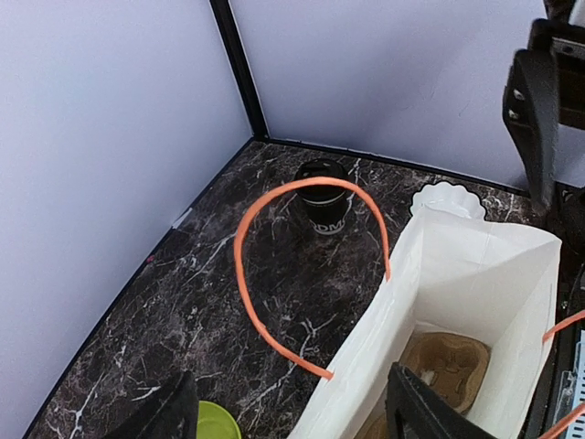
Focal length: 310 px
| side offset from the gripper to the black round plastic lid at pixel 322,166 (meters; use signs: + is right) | +0.054 |
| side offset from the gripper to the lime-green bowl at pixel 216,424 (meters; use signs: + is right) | -0.098 |
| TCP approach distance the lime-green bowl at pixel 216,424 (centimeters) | 15.3 |
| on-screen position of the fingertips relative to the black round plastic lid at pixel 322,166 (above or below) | below |
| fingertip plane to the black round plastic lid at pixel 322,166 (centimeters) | 42.1 |
